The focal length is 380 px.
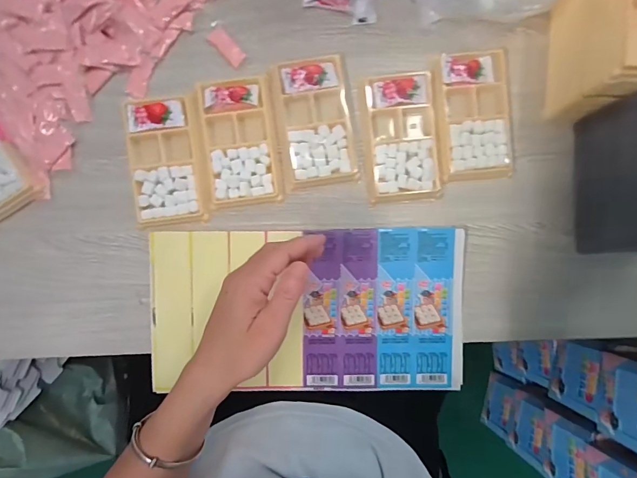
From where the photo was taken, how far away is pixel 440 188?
1.387 ft

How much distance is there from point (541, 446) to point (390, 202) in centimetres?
74.1

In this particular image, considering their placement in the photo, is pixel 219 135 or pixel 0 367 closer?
pixel 219 135

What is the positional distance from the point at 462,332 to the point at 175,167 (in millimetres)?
355

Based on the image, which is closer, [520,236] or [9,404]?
[520,236]

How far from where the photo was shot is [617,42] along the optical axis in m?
0.36

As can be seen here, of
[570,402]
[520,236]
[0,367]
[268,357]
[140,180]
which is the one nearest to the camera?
[268,357]

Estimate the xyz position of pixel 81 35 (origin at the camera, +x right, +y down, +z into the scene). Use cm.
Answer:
(-25.0, -21.1, 41.0)

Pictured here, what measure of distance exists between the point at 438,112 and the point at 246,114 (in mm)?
205

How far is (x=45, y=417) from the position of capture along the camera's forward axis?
2.912ft

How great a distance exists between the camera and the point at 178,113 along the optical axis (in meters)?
0.41

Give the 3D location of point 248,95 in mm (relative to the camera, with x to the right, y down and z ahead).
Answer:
(-76, -150, 419)

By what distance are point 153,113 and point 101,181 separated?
3.62 inches

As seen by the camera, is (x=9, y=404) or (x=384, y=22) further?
(x=9, y=404)

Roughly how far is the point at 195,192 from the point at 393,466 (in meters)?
0.35

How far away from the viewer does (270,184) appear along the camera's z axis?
1.345 feet

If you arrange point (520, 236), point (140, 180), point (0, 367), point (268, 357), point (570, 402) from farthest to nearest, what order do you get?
point (570, 402) > point (0, 367) > point (520, 236) > point (140, 180) > point (268, 357)

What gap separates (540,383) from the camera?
0.86 metres

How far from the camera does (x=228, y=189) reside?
0.41m

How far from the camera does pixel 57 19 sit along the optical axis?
40.5cm

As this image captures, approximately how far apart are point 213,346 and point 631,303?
447 millimetres

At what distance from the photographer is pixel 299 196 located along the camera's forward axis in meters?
0.41

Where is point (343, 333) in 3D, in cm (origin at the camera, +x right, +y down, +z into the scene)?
(2.6, 10.4, 41.0)
